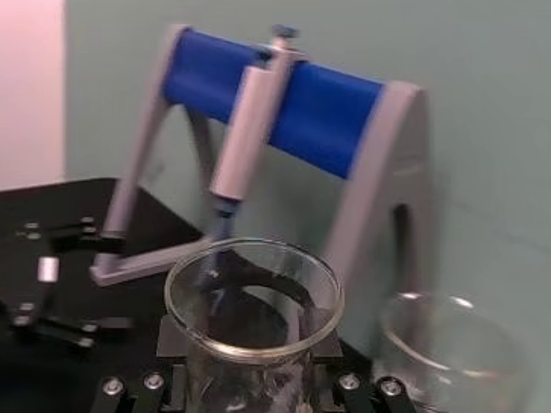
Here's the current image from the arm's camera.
Please report the distance between the lens and the surface at column 58, row 79. Measure in cm. No need to be exact. Don't use digits. One hundred four centimetres.
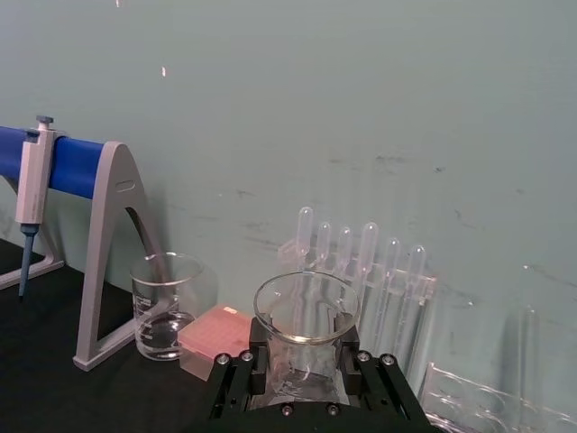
Please report the distance between the lens and the surface at column 338, row 183. Measure in cm. No need to be exact. Don't use digits. Thirty-nine centimetres.
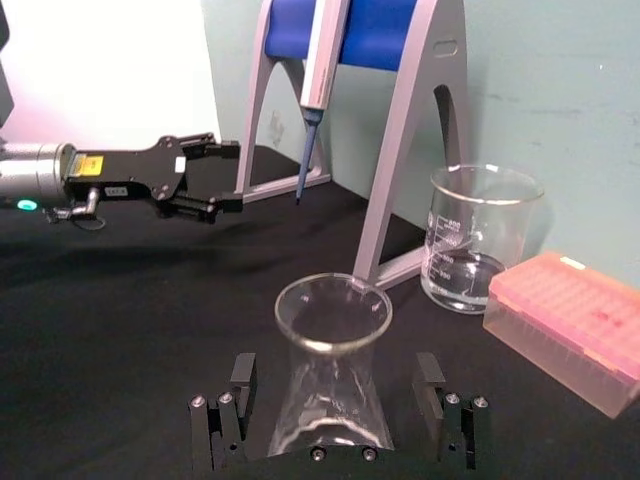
Please report the distance between the lens and the surface at column 549, row 381. Measure in cm. No need to be exact. Don't use digits. Thirty centimetres.
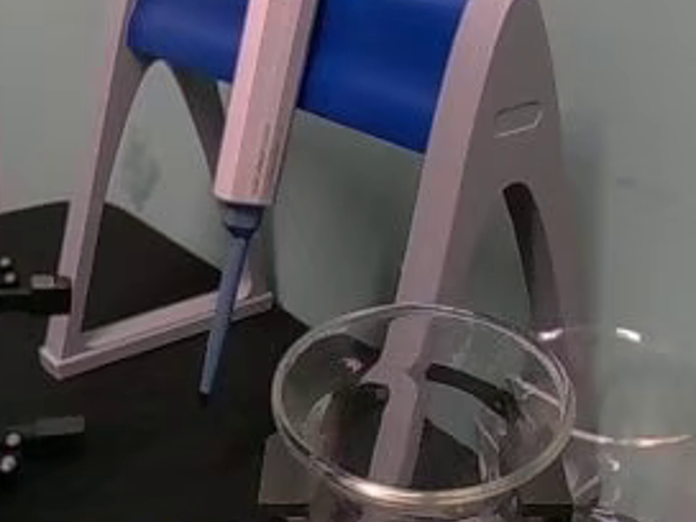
Please report the distance between the lens and the surface at column 95, row 264. Measure in cm. No need to be exact. Don't use digits. Seventy-eight centimetres.
